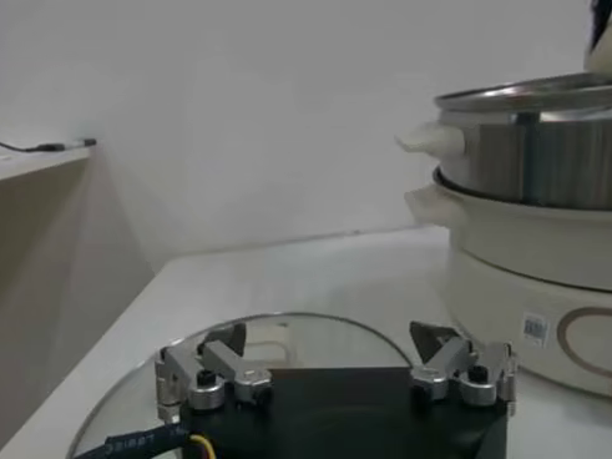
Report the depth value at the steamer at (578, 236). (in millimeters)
Somewhere near 261 millimeters.
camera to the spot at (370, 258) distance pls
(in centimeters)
Its depth is about 60 centimeters.
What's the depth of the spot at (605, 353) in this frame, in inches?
Roughly 11 inches.
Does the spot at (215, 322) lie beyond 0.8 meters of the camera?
No
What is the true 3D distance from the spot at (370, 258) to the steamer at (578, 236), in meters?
Close to 0.36 meters.
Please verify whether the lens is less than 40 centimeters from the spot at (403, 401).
Yes
